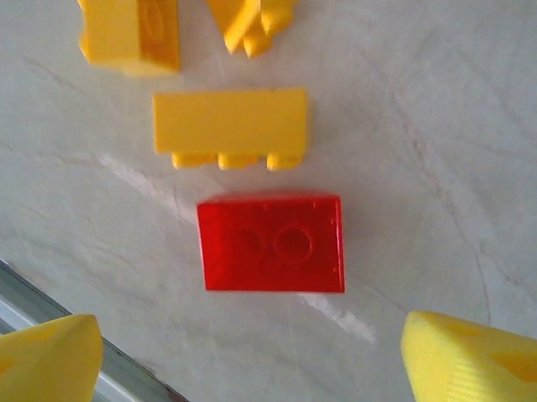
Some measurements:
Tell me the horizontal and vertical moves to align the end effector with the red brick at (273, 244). 0.8 centimeters right, then 0.1 centimeters up
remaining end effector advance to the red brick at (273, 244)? ~3.7 centimeters
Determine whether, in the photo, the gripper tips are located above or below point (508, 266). below
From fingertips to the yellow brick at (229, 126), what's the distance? ~5.9 centimeters
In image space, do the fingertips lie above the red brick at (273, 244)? no
